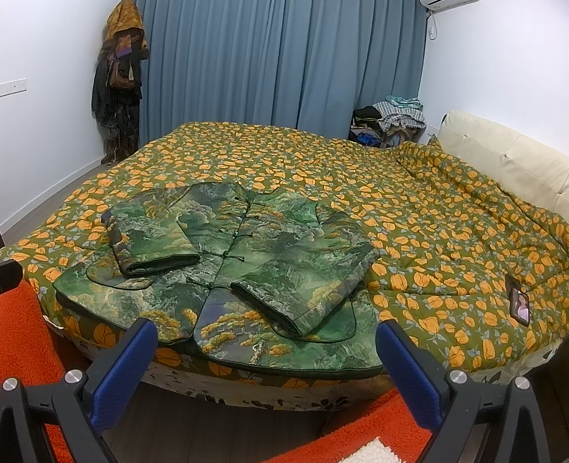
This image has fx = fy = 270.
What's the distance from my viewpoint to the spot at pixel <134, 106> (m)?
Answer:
Around 2.096 meters
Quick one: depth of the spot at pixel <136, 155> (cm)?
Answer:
Around 103.1 centimeters
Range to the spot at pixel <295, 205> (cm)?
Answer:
Around 74.6 centimeters
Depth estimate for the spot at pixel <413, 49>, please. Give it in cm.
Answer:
Around 212.4 centimeters
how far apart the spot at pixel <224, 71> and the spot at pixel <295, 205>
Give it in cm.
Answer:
Around 220.8 centimeters
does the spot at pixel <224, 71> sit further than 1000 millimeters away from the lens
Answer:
Yes
